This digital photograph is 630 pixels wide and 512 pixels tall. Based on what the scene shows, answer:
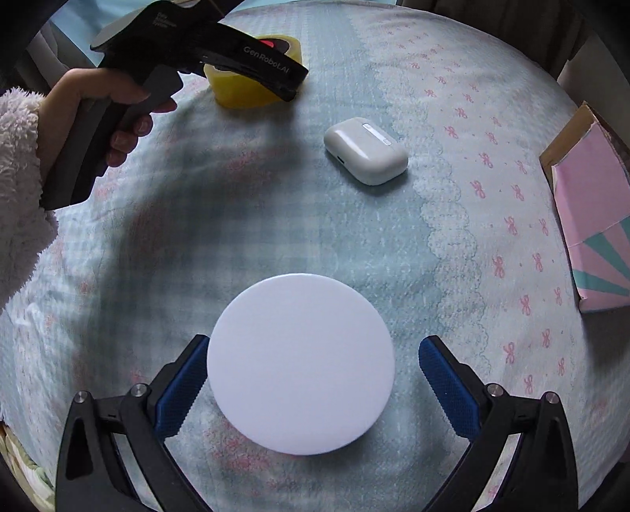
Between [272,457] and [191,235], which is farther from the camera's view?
[191,235]

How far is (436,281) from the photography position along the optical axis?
0.12 metres

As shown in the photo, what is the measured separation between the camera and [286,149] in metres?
0.15

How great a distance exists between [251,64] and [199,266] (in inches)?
5.07

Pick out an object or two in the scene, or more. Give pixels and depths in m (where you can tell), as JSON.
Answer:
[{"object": "pink box", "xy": [591, 236]}, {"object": "white round disc", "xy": [301, 364], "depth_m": 0.073}, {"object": "white earbud case", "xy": [365, 151], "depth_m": 0.132}]

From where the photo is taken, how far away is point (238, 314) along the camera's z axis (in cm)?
7.8

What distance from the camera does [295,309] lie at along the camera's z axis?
3.11 inches

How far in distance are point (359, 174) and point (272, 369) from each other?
115 mm

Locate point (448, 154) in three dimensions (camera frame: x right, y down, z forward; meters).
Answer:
(0.099, -0.084, 0.146)

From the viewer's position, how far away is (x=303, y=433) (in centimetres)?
6.6

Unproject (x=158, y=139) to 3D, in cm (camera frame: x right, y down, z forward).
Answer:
(-14.5, -11.9, 16.6)

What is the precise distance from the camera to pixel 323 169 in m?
0.15

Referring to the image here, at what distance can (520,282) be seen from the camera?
120 mm

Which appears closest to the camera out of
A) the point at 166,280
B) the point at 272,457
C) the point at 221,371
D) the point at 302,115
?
the point at 221,371

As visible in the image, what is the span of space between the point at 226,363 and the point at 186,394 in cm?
2.7

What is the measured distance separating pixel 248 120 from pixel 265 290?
153mm

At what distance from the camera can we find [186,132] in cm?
16.4

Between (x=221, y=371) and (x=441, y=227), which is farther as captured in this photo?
(x=441, y=227)
